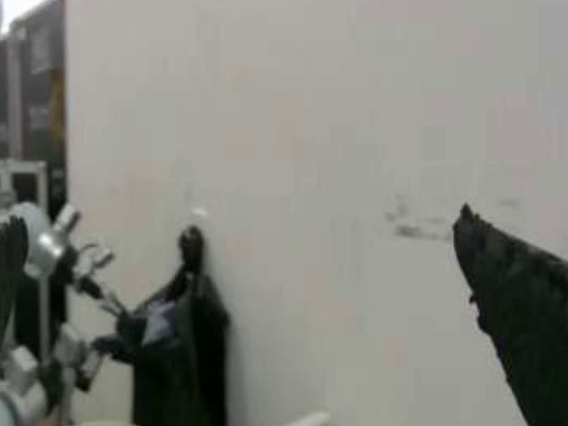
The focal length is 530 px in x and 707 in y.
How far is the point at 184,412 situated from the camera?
1.10m

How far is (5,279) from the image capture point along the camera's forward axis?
108mm

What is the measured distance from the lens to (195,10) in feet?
3.85

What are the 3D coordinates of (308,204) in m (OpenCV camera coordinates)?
(0.038, -0.011, 0.961)

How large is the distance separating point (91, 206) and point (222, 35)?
0.70 meters

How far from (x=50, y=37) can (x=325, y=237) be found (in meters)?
1.71

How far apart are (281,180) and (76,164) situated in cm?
91.4

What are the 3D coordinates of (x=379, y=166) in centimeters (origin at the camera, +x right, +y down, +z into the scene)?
(14.3, -5.4, 85.8)

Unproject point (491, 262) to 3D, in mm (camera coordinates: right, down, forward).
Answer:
(44, 8, 121)

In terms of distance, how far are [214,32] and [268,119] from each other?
0.22 meters

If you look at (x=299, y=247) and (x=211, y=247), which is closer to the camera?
(x=299, y=247)

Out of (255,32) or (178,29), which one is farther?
(178,29)

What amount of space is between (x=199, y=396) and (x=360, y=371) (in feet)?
1.21

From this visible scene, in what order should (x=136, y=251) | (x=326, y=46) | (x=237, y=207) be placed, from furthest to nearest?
1. (x=136, y=251)
2. (x=237, y=207)
3. (x=326, y=46)

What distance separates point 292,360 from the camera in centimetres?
99.4

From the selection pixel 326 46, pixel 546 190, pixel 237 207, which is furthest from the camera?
pixel 237 207

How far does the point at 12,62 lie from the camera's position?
7.872ft

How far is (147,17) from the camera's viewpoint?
132.0 centimetres

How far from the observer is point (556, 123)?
2.260 ft

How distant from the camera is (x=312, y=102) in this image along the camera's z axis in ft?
3.11

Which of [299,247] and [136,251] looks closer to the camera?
[299,247]

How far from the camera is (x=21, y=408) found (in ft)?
2.53

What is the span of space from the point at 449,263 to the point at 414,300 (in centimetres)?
7.3
